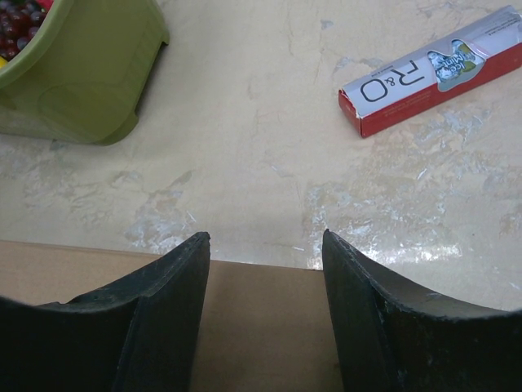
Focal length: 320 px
**Question:** Trimming one side off the image so that the green tub seen at column 71, row 87 stays in, which side goes, the left or right?
**Answer:** right

**Question:** Would the centre of the photo get closer to the green tub seen at column 71, row 87 if the green tub seen at column 71, row 87 were nudged slightly leftward?
**Answer:** no

**Question:** If the image were rotated by two quarter turns, would the box seen at column 481, row 52 sit on the left or right?
**Answer:** left

